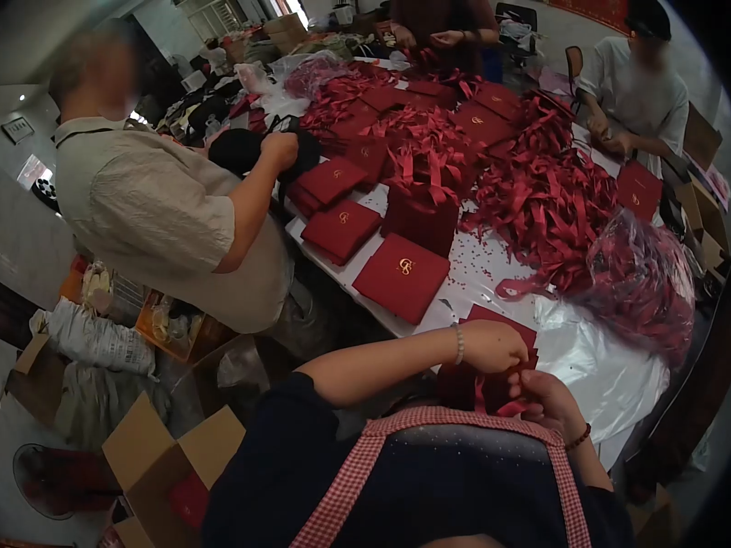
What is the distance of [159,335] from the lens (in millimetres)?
1327

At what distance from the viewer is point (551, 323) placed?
47.0 centimetres

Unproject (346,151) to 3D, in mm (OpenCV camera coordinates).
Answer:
(-50, -362, 772)

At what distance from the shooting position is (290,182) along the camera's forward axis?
773mm

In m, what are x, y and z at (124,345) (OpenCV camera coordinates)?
(-1.708, 0.516, 1.403)

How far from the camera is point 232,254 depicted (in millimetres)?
393

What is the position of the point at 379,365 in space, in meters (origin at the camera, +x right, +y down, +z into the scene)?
(0.017, 0.103, 0.306)

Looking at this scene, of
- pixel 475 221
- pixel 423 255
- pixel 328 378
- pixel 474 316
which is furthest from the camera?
pixel 475 221

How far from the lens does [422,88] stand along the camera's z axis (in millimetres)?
794

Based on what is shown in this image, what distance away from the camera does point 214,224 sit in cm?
34.3

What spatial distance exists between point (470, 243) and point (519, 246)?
114 mm

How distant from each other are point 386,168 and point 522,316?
20.53 inches

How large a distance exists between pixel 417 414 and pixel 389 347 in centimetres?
8.5

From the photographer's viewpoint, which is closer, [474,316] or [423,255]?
[474,316]

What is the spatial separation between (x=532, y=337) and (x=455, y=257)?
238 millimetres

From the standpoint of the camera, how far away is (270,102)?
43.18 inches

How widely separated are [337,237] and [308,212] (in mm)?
131

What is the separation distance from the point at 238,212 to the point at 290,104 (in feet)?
3.103

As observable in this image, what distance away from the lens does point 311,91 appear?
39.37 inches

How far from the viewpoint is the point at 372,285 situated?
53.5cm

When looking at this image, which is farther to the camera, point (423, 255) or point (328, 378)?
point (423, 255)

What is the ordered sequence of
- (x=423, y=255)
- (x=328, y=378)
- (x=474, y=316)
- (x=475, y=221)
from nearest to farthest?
(x=328, y=378)
(x=474, y=316)
(x=423, y=255)
(x=475, y=221)
